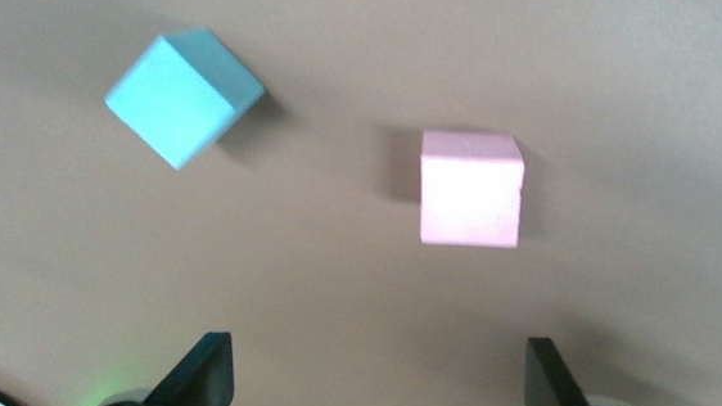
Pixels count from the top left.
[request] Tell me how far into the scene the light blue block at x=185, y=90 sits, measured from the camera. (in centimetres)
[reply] 30.5 centimetres
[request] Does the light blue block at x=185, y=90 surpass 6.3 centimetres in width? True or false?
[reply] True
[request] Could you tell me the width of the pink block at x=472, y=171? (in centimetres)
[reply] 6.3 centimetres
